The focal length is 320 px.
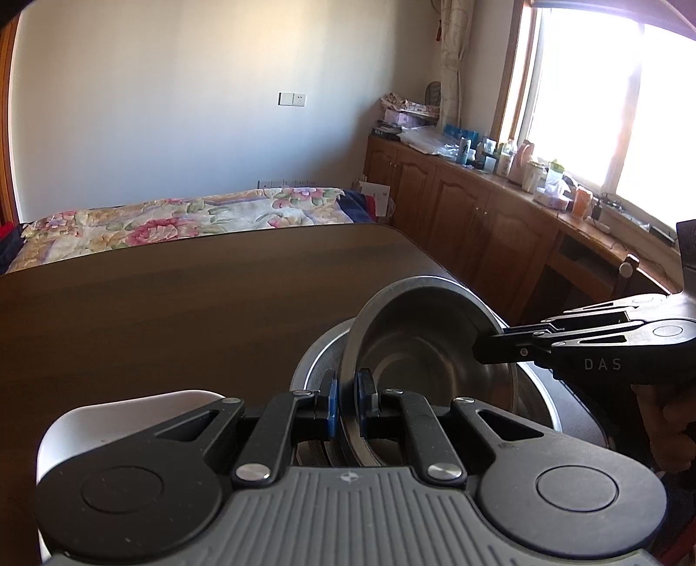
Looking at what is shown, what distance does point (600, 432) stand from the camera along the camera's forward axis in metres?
0.234

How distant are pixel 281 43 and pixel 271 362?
2.026 metres

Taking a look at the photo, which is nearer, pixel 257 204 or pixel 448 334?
pixel 448 334

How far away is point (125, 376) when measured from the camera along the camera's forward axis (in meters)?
0.211

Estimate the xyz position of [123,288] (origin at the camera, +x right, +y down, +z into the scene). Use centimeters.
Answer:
(-25.1, -1.7, 29.5)

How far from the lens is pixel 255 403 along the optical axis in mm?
223

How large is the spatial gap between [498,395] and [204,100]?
6.671ft

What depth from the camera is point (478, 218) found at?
4.514 ft

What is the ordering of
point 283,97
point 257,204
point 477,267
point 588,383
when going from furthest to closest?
point 283,97, point 477,267, point 257,204, point 588,383

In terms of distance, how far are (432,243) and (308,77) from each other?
1.288 m

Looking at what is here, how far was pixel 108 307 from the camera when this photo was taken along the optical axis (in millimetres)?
268

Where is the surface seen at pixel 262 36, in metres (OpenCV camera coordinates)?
(-0.518, -1.570, 1.374)

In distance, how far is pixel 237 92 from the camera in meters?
1.541

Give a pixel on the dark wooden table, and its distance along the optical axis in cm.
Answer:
(182, 305), 29.3 cm

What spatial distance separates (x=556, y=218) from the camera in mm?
1019

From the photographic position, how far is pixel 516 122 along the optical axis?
4.899 ft

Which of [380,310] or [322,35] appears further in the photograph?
[322,35]

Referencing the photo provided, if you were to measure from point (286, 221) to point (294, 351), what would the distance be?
0.947m
